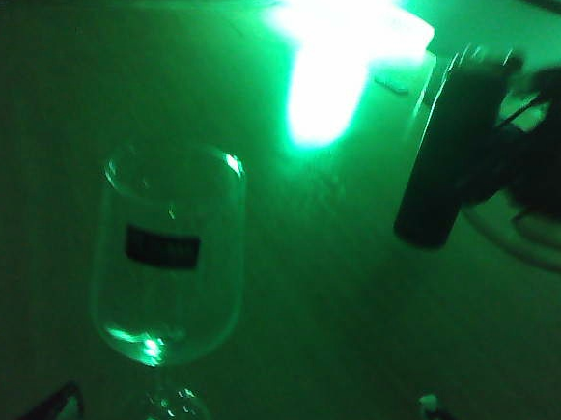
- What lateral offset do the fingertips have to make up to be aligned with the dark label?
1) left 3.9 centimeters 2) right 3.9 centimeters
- 1)
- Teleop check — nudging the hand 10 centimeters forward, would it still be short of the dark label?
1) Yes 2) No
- 2)
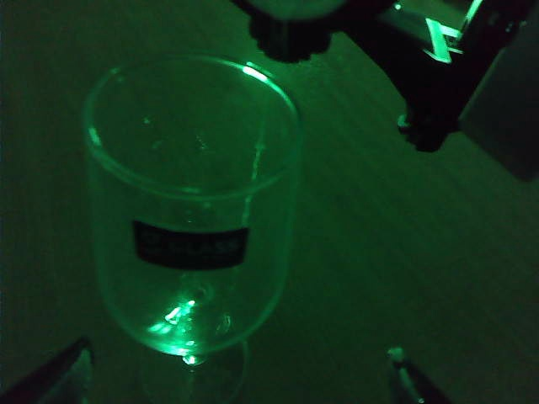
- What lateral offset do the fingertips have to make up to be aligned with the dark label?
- left 1.4 centimeters
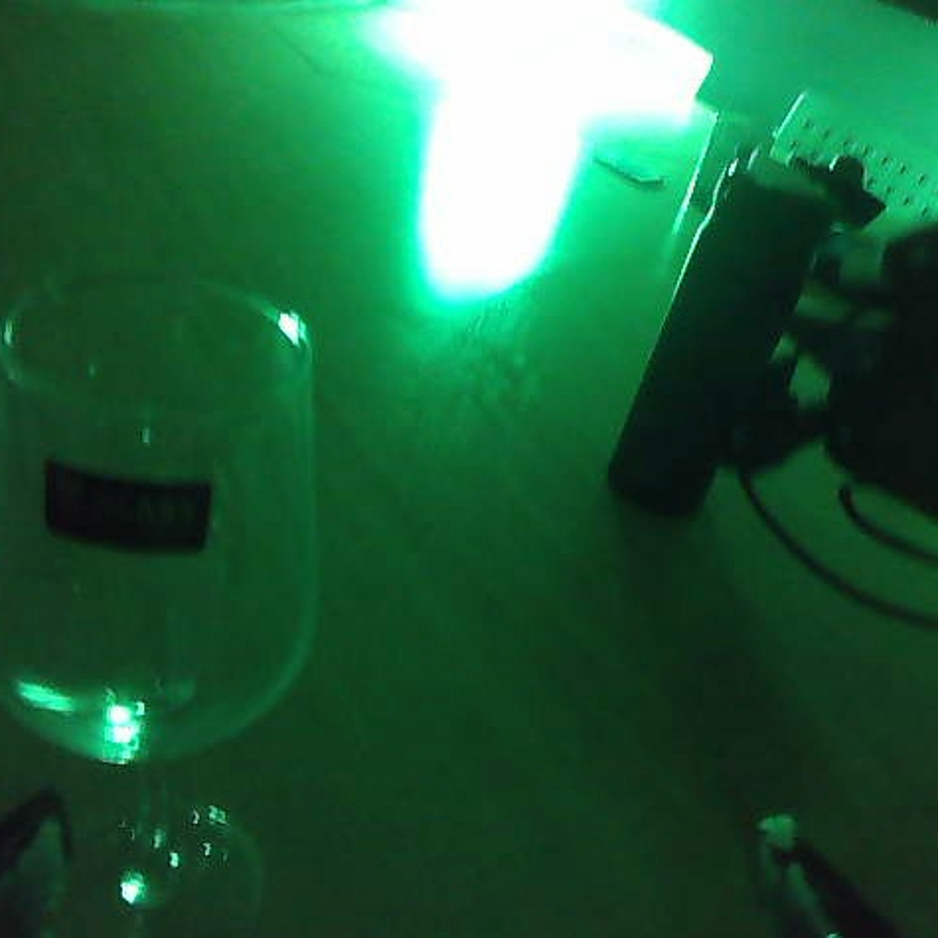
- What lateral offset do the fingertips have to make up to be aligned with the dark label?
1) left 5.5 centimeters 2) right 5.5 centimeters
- 1)
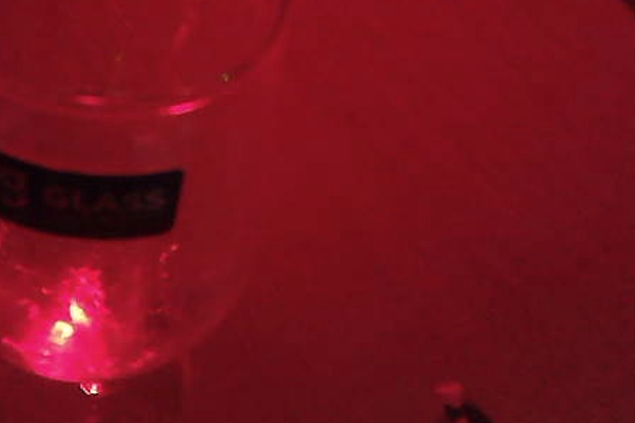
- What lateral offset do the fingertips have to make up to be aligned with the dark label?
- left 1.7 centimeters
